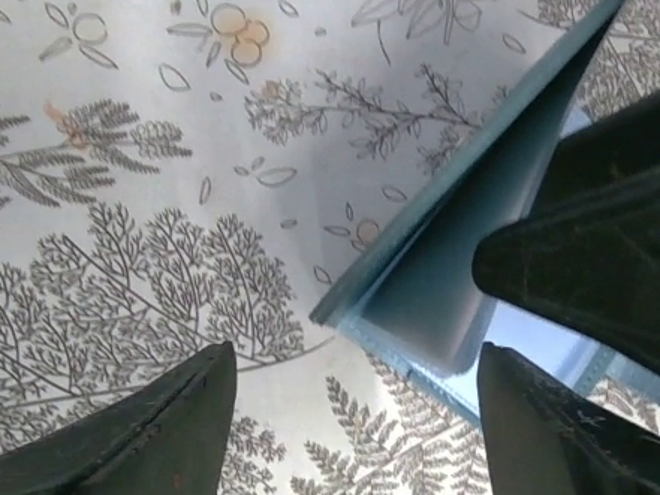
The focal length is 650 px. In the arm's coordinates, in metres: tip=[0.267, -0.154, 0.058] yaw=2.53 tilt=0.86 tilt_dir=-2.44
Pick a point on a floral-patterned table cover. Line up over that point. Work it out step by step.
Floral-patterned table cover: pixel (95, 120)
Where the gripper would land: (317, 334)
Gap right in the image ~ -0.062 m
Gap up in the image ~ 0.060 m
Image right, in the arm's axes = (cos(yaw), sin(yaw)) = (cos(2.53), sin(2.53)) = (-0.819, 0.574)
Image up, in the arm's axes = (-sin(yaw), cos(yaw)) = (-0.574, -0.819)
Move = gap right * image right + gap up * image up = -0.062 * (-0.819, 0.574) + 0.060 * (-0.574, -0.819) = (0.016, -0.085) m
Goal = tip + move = (0.267, -0.154) + (0.016, -0.085) = (0.283, -0.239) m
Length of the move = sqrt(0.016**2 + (-0.085)**2) = 0.086 m
Already lined up (within 0.02 m)? 0.086 >= 0.02, so no
